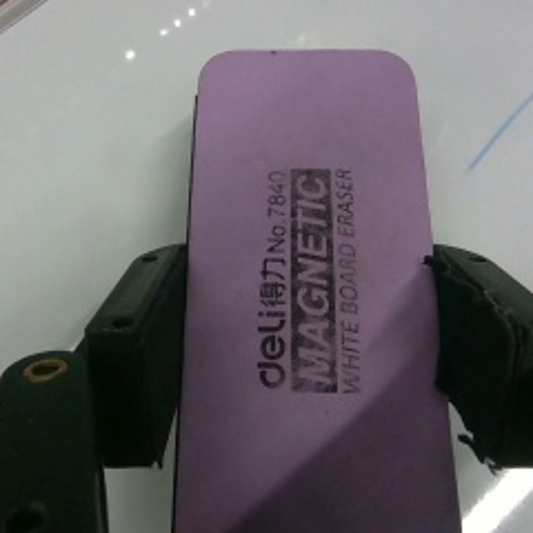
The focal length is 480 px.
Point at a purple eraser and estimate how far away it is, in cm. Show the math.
Pixel: (316, 440)
Endpoints: (189, 292), (434, 292)
Apparent size = 434 − 189 = 245 px
Actual size ≈ 4.4 cm
Distance from the camera = focal length × actual size / apparent size = 480 × 4.4 / 245 = 8.6 cm
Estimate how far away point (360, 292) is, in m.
0.086
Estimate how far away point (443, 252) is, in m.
0.089
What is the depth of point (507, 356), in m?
0.066
